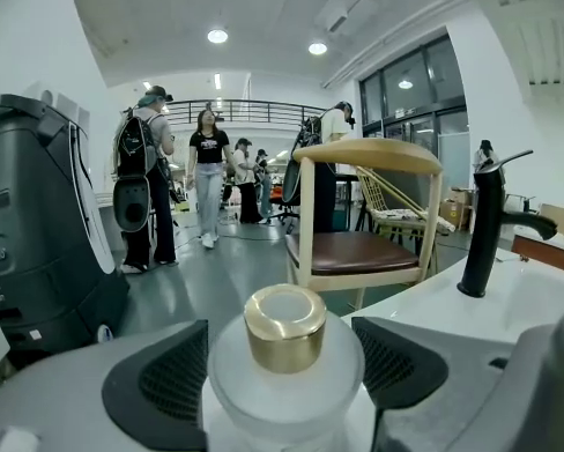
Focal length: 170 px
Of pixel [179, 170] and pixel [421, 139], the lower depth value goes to pixel [421, 139].
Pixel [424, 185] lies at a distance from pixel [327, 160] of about 36 inches.
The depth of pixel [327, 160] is 12 inches.
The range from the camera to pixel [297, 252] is 19 inches.
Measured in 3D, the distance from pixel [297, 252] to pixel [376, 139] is 13 inches.
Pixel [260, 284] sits 47 inches from the camera.
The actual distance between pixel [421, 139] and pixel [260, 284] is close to 199 inches.
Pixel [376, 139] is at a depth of 11 inches.
